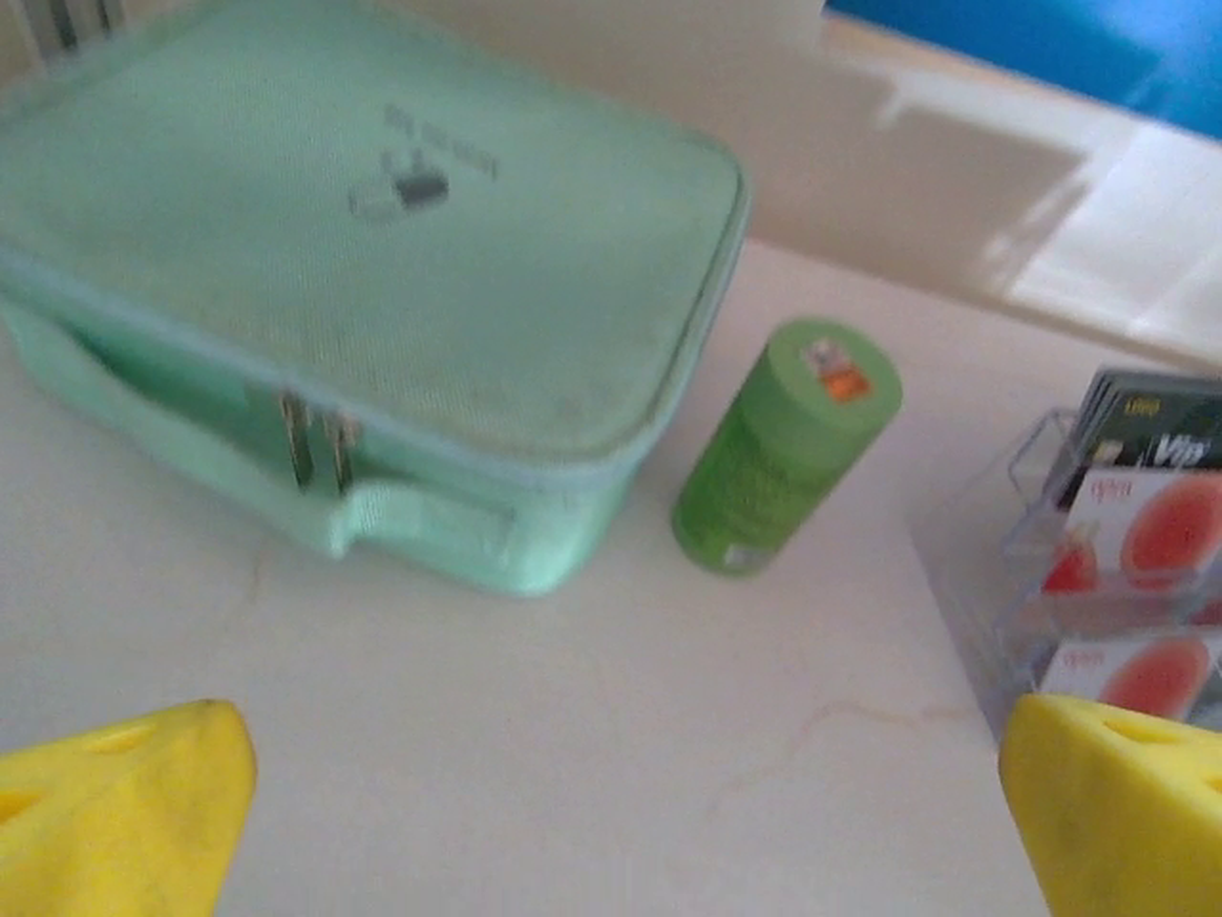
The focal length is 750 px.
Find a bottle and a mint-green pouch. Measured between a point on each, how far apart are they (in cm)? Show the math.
Bottle: at (821, 392), depth: about 24.2 cm
Mint-green pouch: at (392, 285), depth: about 25.0 cm
Gap across the image: about 14.6 cm
Depth gap = 25.0 - 24.2 = 0.8 cm
Distance = sqrt(gap across the image^2 + depth gap^2) = sqrt(14.6^2 + 0.8^2) = 14.6 cm
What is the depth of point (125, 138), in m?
0.260
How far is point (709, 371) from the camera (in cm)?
39.0
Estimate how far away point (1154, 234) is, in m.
0.454
